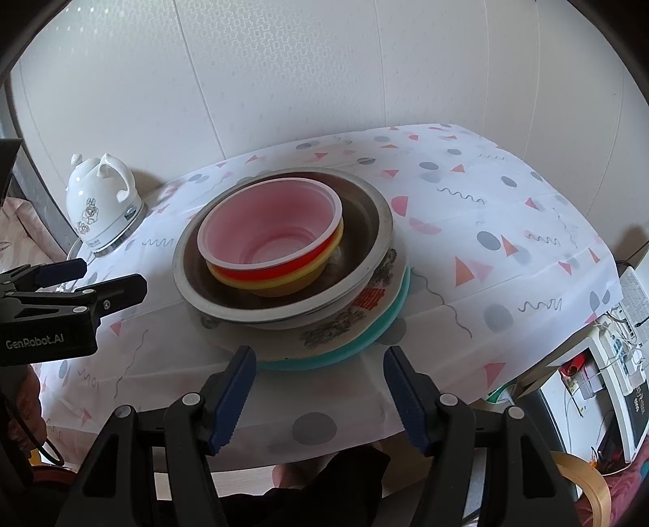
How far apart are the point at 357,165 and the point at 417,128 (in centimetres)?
24.5

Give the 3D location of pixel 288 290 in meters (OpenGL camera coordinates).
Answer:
(-0.021, -0.007, -0.172)

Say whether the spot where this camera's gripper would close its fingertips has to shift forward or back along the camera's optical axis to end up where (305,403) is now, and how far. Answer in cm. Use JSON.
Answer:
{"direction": "forward", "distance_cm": 3.4}

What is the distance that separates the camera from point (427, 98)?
0.459 metres

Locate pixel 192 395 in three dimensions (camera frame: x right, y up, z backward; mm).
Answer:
(-43, -39, -72)

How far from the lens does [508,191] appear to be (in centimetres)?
28.8

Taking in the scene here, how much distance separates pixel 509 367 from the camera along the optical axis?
0.507 feet

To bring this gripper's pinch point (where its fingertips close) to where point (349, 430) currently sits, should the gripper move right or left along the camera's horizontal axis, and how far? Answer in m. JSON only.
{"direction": "right", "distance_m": 0.021}

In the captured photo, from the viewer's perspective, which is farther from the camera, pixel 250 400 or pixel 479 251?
pixel 479 251

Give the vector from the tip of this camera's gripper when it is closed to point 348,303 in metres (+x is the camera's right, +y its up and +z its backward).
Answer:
(0.020, 0.021, -0.042)

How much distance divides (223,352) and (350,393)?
11.1 centimetres

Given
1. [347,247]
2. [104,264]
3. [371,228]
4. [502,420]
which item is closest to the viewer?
[502,420]

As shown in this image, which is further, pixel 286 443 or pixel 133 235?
pixel 133 235

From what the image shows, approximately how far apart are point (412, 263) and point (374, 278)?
66mm

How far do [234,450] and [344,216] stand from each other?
215mm

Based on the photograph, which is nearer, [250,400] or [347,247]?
[250,400]

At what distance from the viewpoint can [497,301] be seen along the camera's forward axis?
189mm

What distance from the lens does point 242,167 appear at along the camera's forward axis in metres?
0.425

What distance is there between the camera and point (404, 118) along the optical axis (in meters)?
0.497

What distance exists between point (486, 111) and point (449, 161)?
458 mm

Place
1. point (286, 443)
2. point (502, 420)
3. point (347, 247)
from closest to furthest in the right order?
point (502, 420)
point (286, 443)
point (347, 247)

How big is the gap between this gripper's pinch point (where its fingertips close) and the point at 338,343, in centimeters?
2.8

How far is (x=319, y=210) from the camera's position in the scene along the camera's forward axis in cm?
21.3

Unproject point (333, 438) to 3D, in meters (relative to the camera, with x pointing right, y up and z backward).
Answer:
(0.011, -0.110, -0.150)

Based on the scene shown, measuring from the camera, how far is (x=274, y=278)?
0.522 feet

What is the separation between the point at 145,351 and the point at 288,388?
16.1 centimetres

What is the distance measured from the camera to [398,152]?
14.93 inches
